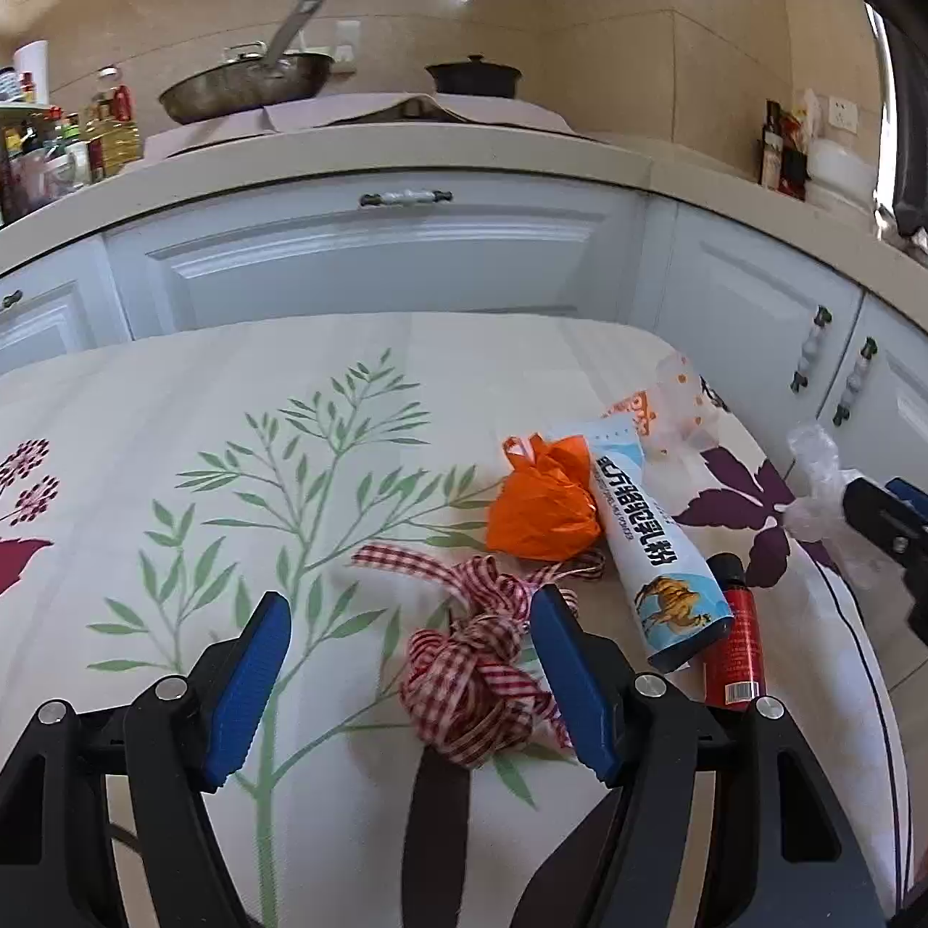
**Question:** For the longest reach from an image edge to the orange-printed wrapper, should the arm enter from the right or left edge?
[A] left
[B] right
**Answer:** A

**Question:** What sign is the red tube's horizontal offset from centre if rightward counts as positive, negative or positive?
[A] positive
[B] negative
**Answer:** A

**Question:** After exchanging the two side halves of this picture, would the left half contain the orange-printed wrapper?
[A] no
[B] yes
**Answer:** B

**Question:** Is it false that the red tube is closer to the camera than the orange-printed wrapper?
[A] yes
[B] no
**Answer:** B

